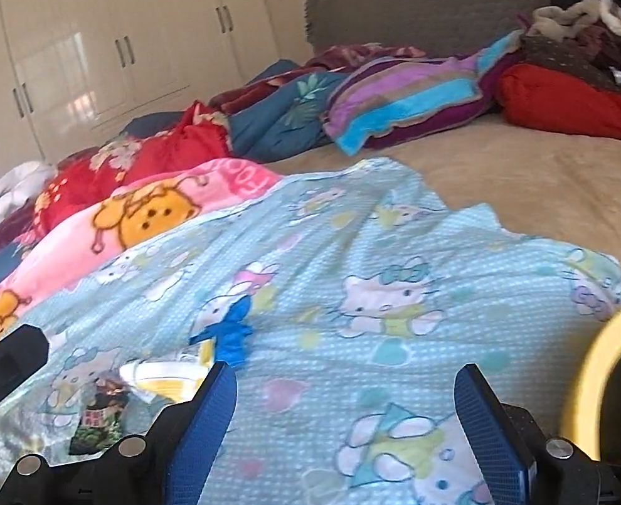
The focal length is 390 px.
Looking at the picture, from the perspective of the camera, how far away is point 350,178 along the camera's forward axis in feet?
2.162

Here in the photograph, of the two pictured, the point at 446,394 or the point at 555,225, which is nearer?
the point at 446,394

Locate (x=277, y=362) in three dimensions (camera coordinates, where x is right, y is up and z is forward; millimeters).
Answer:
(-29, -93, 315)

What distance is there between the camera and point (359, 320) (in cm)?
33.6

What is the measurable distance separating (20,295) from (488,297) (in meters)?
0.749

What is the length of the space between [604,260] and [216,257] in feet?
1.532

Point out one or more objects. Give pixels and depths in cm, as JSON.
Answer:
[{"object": "blue wrapper", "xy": [230, 335], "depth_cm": 32.8}, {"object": "yellow bin", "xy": [594, 364], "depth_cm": 17.6}, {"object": "dark green wrapper", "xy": [95, 423], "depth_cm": 28.2}]

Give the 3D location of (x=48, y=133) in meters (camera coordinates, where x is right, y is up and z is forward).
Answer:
(-1.833, 0.838, 2.130)

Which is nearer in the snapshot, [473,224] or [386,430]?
[386,430]

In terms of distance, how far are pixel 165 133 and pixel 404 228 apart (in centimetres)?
104.3

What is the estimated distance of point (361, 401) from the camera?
25.7cm

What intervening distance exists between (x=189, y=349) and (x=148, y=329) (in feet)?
0.428

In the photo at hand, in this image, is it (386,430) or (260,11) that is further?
(260,11)

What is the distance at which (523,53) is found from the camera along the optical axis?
0.708m

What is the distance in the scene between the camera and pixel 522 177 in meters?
0.513

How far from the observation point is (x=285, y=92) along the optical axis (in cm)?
95.9

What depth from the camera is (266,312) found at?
39.4 cm

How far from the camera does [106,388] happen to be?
0.999 feet
